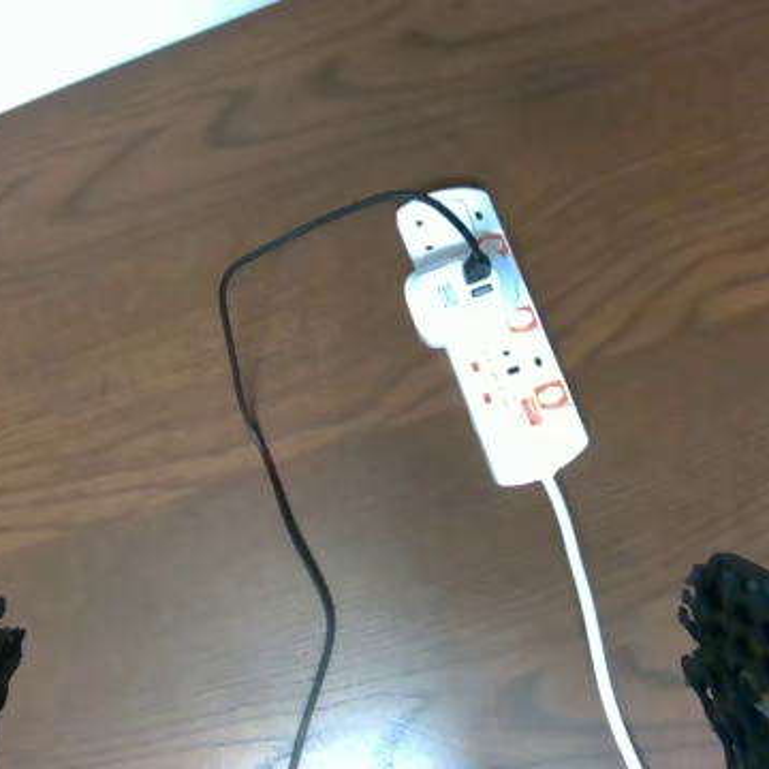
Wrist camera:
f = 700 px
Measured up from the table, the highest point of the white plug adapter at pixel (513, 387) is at 60mm.
